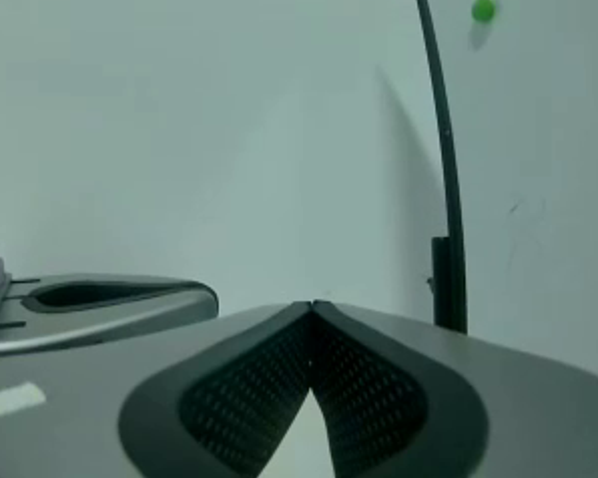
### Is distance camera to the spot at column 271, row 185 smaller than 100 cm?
yes

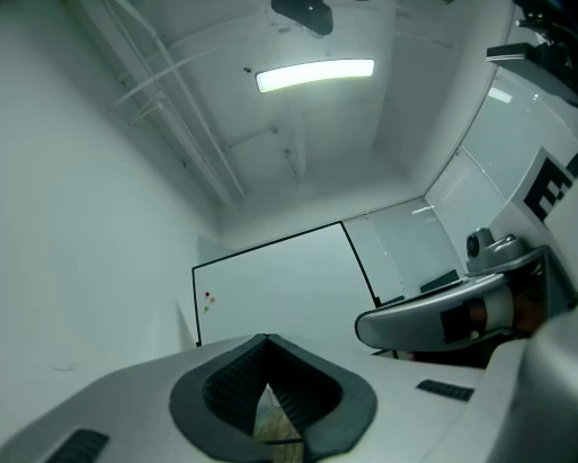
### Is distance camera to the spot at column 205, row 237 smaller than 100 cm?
no

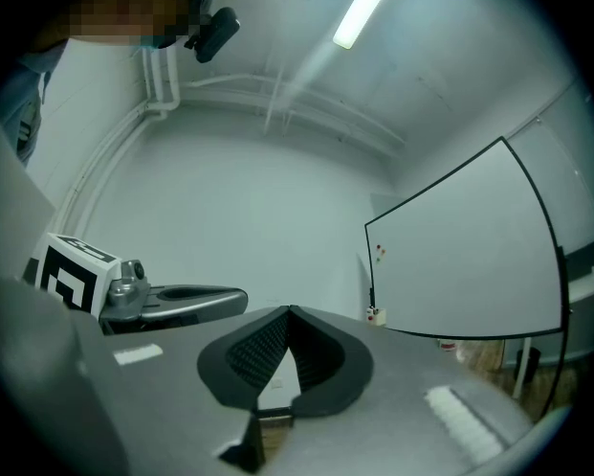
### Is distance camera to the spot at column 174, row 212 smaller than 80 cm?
no

